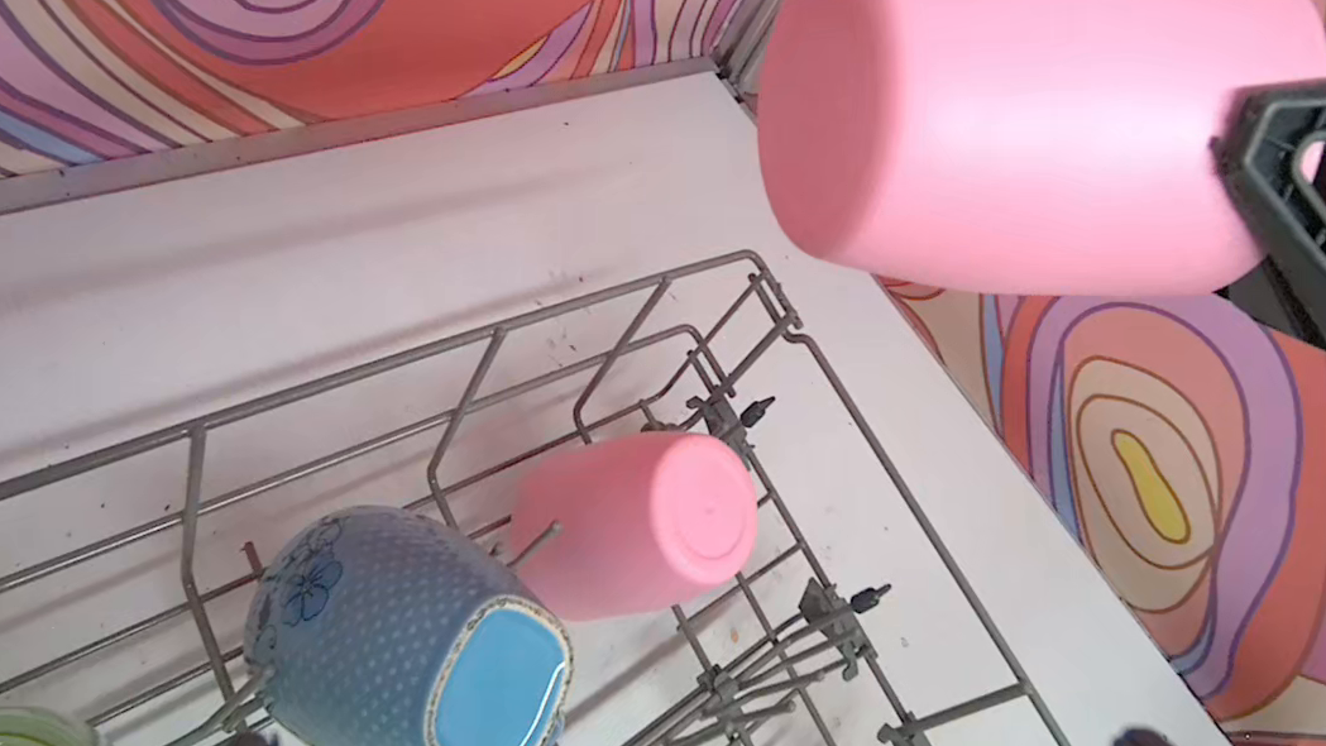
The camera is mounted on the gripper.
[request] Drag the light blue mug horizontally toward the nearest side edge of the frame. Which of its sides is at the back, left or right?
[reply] right
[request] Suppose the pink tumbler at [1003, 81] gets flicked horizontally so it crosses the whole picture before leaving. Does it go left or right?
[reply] left
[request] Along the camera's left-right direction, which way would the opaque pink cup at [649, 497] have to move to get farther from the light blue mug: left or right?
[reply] right
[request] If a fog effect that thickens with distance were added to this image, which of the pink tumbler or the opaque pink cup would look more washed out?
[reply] the opaque pink cup
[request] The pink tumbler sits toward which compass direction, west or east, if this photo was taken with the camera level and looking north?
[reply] east
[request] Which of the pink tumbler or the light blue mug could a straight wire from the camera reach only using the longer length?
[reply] the light blue mug
